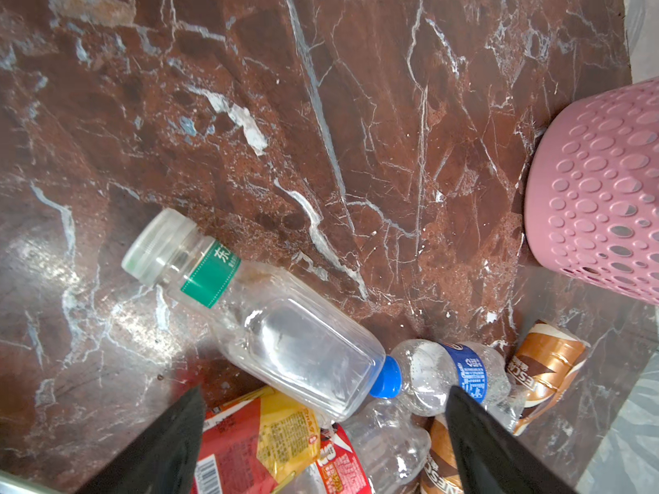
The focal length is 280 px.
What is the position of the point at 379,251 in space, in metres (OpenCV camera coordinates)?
(0.044, 0.004, 0.250)

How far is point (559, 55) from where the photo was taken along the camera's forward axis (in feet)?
1.024

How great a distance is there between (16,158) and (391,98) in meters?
0.238

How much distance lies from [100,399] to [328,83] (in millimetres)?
249

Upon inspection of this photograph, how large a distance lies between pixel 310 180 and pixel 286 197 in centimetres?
2.2

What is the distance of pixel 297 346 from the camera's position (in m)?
0.159

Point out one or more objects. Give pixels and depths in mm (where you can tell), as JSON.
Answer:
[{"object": "small blue-labelled bottle", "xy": [449, 371], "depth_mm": 238}, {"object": "clear square bottle", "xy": [293, 337]}]

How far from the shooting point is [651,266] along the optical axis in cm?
24.1

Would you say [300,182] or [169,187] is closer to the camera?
[169,187]

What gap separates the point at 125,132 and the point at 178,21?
67mm

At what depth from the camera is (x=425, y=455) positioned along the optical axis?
0.233 meters

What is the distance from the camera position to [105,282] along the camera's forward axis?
6.38 inches

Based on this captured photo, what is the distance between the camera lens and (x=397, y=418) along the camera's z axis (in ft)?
0.796

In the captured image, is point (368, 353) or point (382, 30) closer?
point (368, 353)

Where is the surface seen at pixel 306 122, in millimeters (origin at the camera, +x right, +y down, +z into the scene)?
(-17, -84, 199)

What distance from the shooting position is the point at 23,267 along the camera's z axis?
145 millimetres

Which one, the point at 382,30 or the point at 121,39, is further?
the point at 382,30

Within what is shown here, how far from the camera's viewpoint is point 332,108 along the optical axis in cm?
20.6
